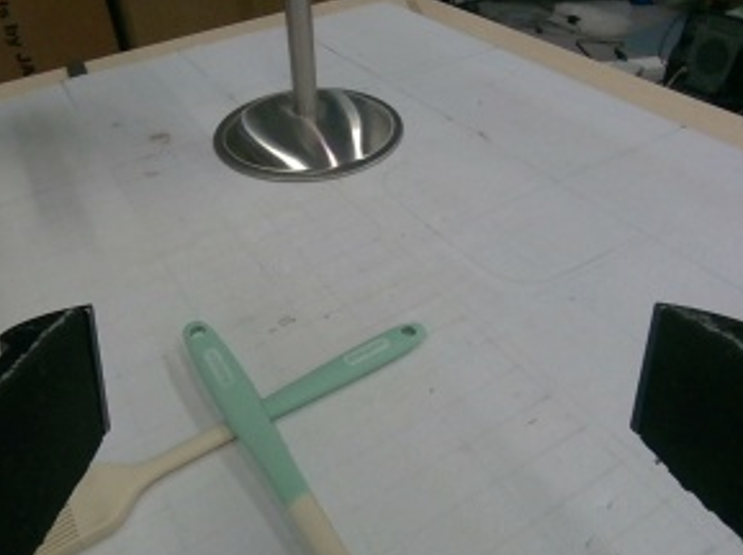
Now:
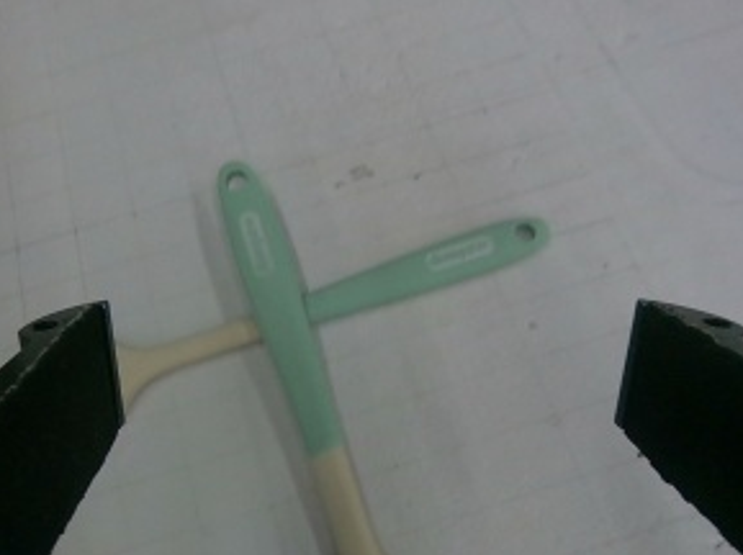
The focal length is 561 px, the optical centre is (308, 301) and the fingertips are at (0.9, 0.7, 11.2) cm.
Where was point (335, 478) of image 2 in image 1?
[309, 517]
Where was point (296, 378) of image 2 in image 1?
[266, 453]
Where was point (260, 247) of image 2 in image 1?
[223, 368]
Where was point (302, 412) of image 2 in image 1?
[274, 476]
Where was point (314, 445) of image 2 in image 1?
[287, 496]
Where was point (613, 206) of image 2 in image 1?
[463, 309]
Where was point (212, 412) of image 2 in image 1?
[200, 501]
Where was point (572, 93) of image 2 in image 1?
[416, 253]
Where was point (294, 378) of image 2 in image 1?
[264, 454]
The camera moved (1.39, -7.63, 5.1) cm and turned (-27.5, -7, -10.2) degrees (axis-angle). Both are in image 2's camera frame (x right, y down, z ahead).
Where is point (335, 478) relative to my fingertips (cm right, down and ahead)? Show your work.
Match in image 1: (309, 517)
Lens distortion: small
With the camera's turn undone = (309, 517) rotated by (27.5, 7, 10.2) degrees = (364, 242)
Shift in y = 242 - 478 = -236 px
Pixels from centre = 242 - 301 = -59 px
Depth = (focal length * move down - pixels from centre * move ahead) / shift = (561 * (-7.63) - (-59) * 5.1) / (-236) = (-4280.43 - (-300.9)) / (-236) = -3979.53 / (-236) = 16.9 cm
Right of the camera = (x - centre x) * depth / focal length = (335 - 308) * 16.9 / 561 = 0.8 cm
Down from the camera = (y - centre y) * depth / focal length = (478 - 301) * 16.9 / 561 = 5.3 cm
Offset = (right, down, depth) - fingertips = (0.8, 5.3, 16.9) - (0.9, 0.7, 11.2) = (-0.1, 4.6, 5.7) cm
If I closed now, would that point be between the fingertips? no
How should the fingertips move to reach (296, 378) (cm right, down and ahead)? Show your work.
Match in image 1: (266, 453)
Lens distortion: small
With the camera's turn undone = (266, 453) rotated by (27.5, 7, 10.2) degrees = (334, 176)
Shift in y = 176 - 378 = -202 px
Pixels from centre = 176 - 301 = -125 px
Depth = (focal length * move down - pixels from centre * move ahead) / shift = (561 * (-7.63) - (-125) * 5.1) / (-202) = (-4280.43 - (-637.5)) / (-202) = -3642.93 / (-202) = 18.0 cm
Right of the camera = (x - centre x) * depth / focal length = (296 - 308) * 18.0 / 561 = -0.4 cm
Down from the camera = (y - centre y) * depth / focal length = (378 - 301) * 18.0 / 561 = 2.5 cm
Offset = (right, down, depth) - fingertips = (-0.4, 2.5, 18.0) - (0.9, 0.7, 11.2) = (-1.3, 1.8, 6.8) cm
If I closed now, would that point be between the fingertips? no
